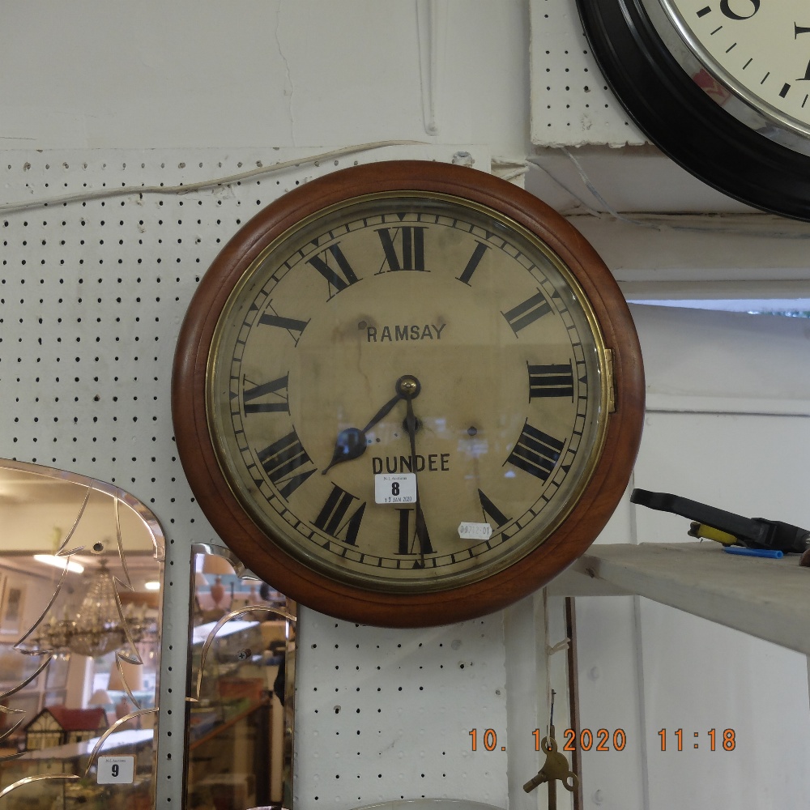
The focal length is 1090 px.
Which is largest, the minute hand located at (416, 504) or the hour hand located at (356, 437)?
a: the hour hand
b: the minute hand
b

Is the mahogany clock case located at (411, 598) small enough across to fit a 26 cm opening?
a: No
b: Yes
a

Estimate the actual length of the hanging key.
a: 29.5 cm
b: 14.1 cm
c: 6.7 cm
c

How much jaw opening does the hour hand located at (356, 437) require?
a: 1.0 cm
b: 2.1 cm
b

